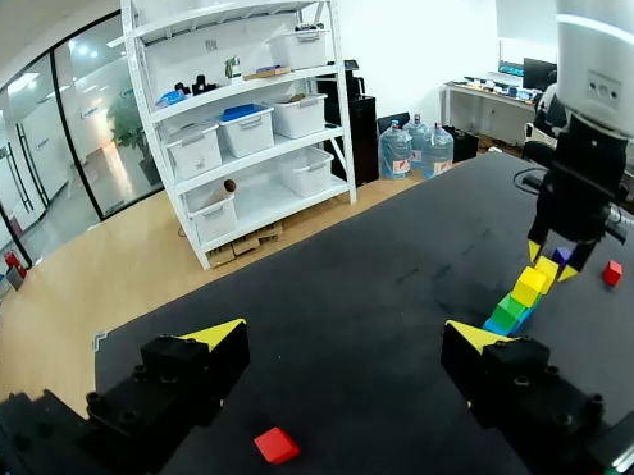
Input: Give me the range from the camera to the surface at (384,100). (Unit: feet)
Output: About 7.1 feet.
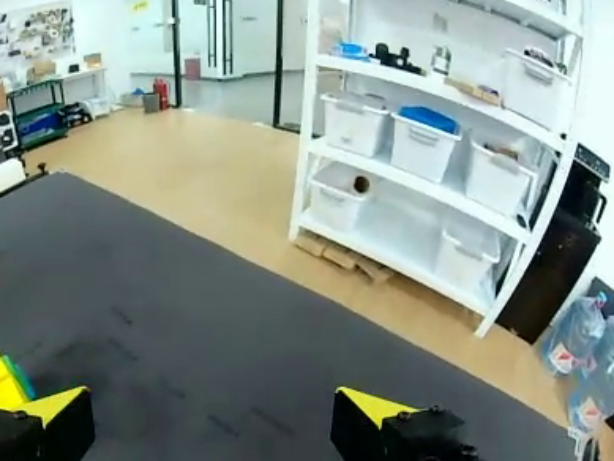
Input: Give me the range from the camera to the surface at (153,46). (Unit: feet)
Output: About 11.5 feet.
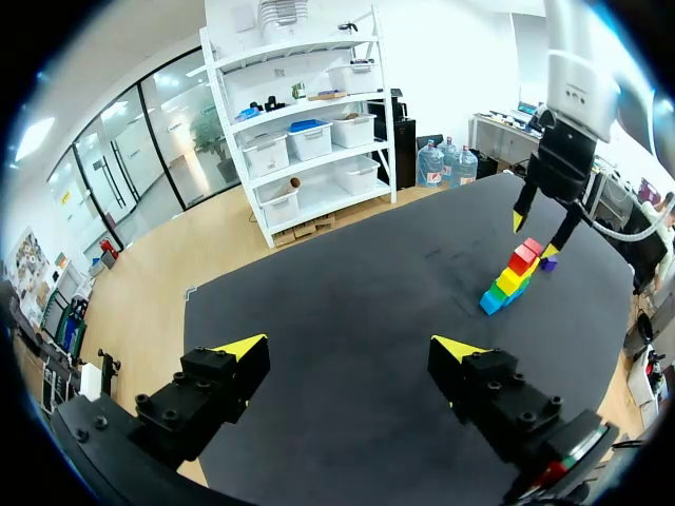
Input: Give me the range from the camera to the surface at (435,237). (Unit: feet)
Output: About 1.5 feet.
